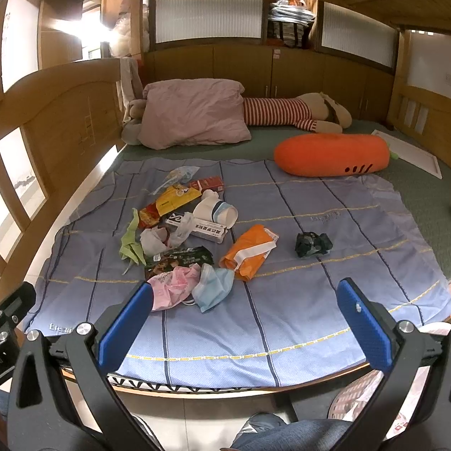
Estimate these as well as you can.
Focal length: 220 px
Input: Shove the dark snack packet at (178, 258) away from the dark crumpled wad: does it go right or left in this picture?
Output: Left
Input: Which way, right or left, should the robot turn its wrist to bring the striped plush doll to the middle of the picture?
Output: Right
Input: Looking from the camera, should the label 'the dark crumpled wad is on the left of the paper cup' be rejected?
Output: Yes
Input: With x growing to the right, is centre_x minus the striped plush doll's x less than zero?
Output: Yes
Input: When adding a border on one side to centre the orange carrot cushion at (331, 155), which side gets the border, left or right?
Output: Right
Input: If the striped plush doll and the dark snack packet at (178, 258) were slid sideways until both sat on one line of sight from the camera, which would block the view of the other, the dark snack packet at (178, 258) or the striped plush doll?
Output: The dark snack packet
